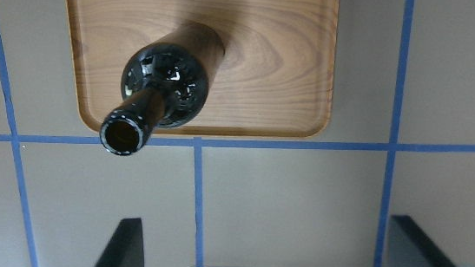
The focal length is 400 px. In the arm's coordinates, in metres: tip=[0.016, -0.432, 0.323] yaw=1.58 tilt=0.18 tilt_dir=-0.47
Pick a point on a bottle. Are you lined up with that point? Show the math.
Bottle: pixel (168, 77)
Spot straight below the gripper: (264, 58)
Offset right in the picture ≈ -0.075 m
Offset up in the picture ≈ 0.021 m (measured parallel to the ground, though from here the point appears below the landing spot)
Picture right, in the arm's axes = (cos(yaw), sin(yaw)) = (cos(1.58), sin(1.58)) = (-0.009, 1.000)
Picture up, in the arm's axes = (-sin(yaw), cos(yaw)) = (-1.000, -0.009)
Move = offset right × picture right + offset up × picture up = -0.075 × (-0.009, 1.000) + 0.021 × (-1.000, -0.009) = (-0.020, -0.075) m
Target = tip + move = (0.016, -0.432) + (-0.020, -0.075) = (-0.004, -0.507) m
Length of the move = √((-0.020)² + (-0.075)²) = 0.078 m
Lined up (within 0.02 m)? 0.078 ≥ 0.02, so no
